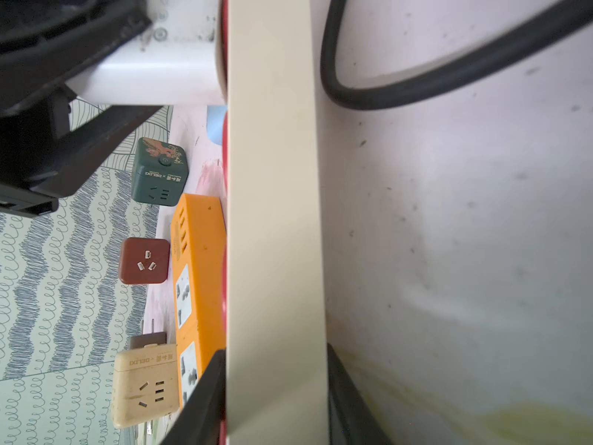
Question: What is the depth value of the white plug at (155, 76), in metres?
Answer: 0.087 m

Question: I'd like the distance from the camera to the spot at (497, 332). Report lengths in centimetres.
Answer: 7.1 cm

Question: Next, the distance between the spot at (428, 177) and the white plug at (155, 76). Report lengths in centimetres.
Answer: 10.2 cm

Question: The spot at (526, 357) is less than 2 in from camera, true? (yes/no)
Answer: No

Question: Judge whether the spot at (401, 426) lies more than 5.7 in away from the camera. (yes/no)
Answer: No

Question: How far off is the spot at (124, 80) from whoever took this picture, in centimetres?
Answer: 8.8 cm

